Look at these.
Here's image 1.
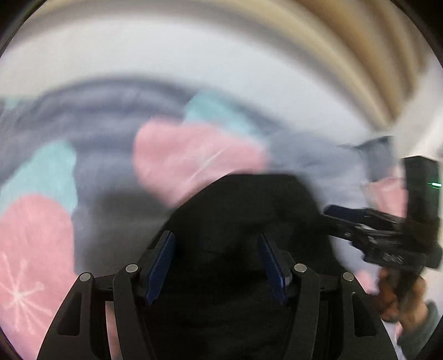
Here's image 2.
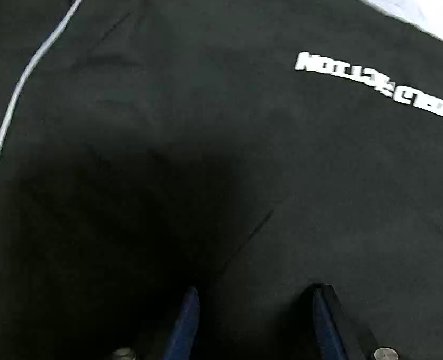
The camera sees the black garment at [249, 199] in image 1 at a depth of 15.2 centimetres.
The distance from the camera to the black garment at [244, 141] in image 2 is 12.6 centimetres.
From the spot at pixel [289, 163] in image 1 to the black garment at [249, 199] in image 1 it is 18.3 centimetres.
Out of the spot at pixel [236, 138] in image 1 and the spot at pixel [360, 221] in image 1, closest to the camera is the spot at pixel [360, 221] in image 1.
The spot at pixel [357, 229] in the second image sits 12.6 centimetres from the camera.
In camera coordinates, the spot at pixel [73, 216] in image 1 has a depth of 12.2 centimetres.
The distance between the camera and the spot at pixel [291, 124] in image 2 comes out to 13.2 centimetres.
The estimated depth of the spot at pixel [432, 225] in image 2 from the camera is 13.5 centimetres.
